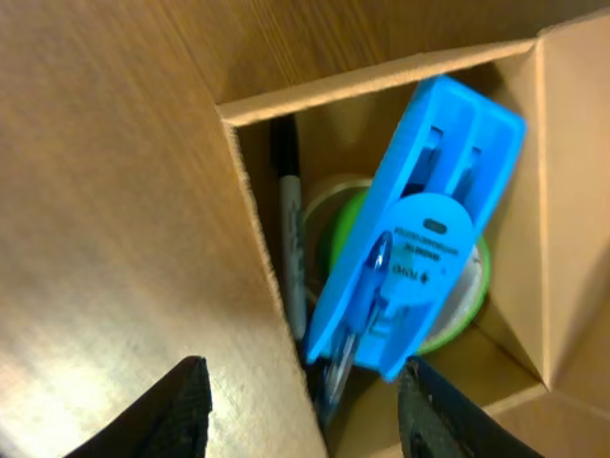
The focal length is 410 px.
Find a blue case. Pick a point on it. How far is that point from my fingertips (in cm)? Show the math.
Where the fingertips would meet: at (305, 376), depth ~ 9.5 cm
Blue case: at (454, 150), depth ~ 17.9 cm
Ahead = object depth - fingertip depth = 17.9 - 9.5 = 8.4 cm
Right of the fingertips ~ 6.4 cm
Down from the fingertips ~ -6.8 cm
Distance = sqrt(ahead**2 + right**2 + down**2) = sqrt(8.4**2 + 6.4**2 + (-6.8)**2) = 12.6 cm
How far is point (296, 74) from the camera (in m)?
0.249
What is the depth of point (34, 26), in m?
0.212
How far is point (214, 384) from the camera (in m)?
0.304
